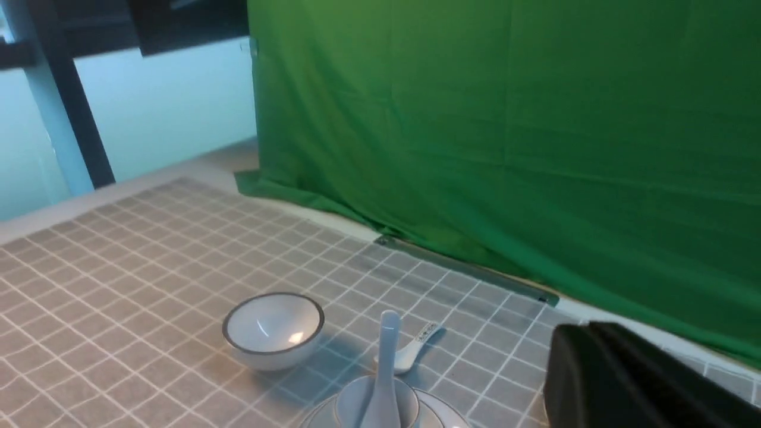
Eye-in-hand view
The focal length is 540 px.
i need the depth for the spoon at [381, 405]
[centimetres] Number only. 46.9
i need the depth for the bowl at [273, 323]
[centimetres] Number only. 64.9
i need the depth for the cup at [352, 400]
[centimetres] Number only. 48.2
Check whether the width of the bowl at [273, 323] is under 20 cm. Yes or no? Yes
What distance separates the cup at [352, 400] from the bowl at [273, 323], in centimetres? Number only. 20.1
